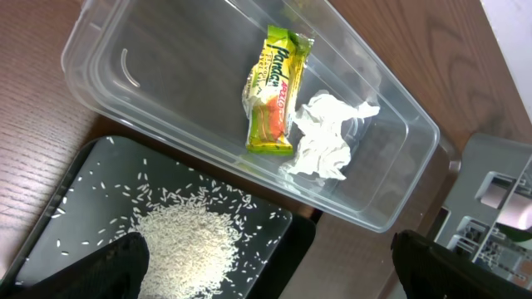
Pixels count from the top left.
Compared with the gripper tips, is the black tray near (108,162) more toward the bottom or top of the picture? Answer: Top
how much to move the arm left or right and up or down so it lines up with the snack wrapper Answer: 0.6 cm to the right; 2.2 cm up
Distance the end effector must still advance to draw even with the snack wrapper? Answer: 18.2 cm
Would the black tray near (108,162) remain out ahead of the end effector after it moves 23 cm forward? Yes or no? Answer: No
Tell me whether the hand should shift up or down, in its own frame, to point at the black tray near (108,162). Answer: Down
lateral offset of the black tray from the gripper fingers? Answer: 14.1 cm to the left
